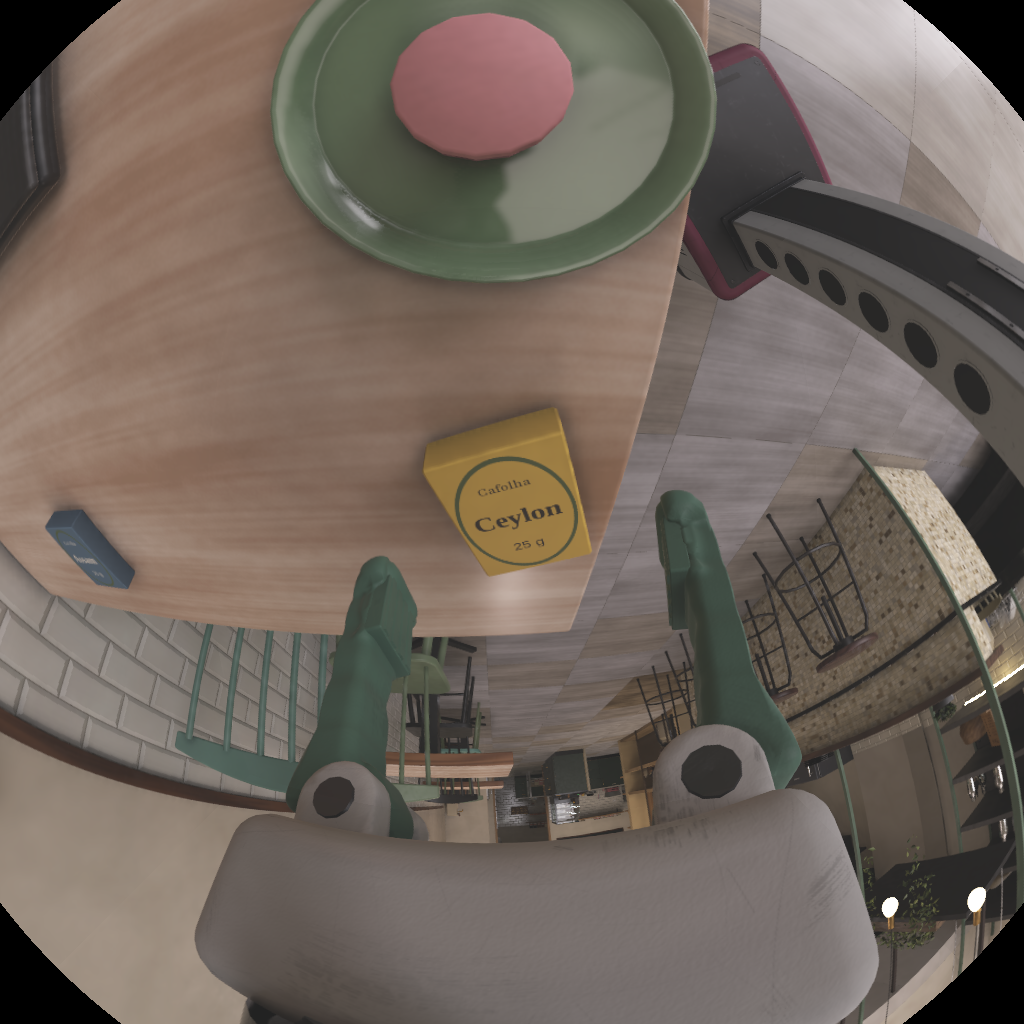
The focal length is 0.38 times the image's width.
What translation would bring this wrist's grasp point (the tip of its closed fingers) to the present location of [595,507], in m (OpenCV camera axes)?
(0.040, -0.020, 0.074)

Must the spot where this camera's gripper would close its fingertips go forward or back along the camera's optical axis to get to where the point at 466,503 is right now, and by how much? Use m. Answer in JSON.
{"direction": "forward", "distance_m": 0.036}

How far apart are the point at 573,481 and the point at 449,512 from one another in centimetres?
5.7

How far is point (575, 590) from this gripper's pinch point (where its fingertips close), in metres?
0.149

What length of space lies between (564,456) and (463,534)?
6.4cm

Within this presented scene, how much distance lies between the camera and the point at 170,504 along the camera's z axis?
17.9 cm

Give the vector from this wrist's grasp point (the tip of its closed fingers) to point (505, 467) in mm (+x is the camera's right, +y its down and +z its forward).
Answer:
(-8, -35, 22)

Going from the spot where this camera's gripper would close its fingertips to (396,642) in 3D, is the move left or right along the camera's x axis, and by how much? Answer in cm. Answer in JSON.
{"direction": "left", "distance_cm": 4.0}

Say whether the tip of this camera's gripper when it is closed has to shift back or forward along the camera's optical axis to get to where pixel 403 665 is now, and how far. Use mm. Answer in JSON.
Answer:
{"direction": "back", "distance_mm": 26}

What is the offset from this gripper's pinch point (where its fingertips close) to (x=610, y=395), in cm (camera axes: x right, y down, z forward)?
(3.6, -6.7, 2.2)

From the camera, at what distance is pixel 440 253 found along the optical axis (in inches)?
3.86

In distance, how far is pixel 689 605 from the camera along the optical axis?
0.085 m

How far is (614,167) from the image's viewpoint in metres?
0.081

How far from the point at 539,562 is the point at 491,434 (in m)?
0.081

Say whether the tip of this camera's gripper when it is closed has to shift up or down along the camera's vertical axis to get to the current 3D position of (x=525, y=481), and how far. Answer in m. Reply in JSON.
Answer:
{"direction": "up", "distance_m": 0.030}

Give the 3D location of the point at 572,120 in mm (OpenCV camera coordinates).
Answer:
(17, -112, 70)

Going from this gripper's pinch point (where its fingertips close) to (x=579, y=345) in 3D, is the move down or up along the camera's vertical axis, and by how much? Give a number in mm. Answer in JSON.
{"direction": "up", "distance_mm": 81}

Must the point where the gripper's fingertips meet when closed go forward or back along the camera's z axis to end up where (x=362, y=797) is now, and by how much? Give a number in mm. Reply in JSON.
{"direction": "back", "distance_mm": 83}

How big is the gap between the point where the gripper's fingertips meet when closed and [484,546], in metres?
0.063

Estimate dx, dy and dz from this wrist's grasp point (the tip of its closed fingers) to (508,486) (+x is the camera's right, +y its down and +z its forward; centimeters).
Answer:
(-0.7, -2.8, 3.0)
